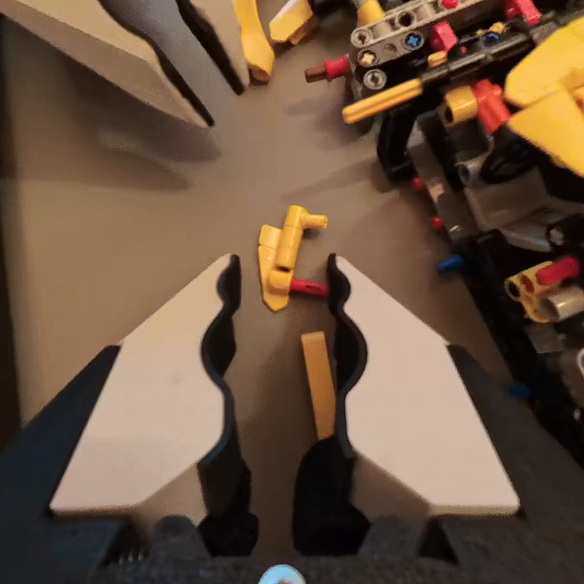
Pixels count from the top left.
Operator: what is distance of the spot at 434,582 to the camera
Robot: 5.0cm or so.
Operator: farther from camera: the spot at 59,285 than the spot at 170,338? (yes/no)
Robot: Yes.
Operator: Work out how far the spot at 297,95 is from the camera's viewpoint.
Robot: It's 17.1cm away.
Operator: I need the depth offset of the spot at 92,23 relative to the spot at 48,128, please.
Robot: Roughly -5.9cm.
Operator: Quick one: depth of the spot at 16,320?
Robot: I'd estimate 15.6cm.
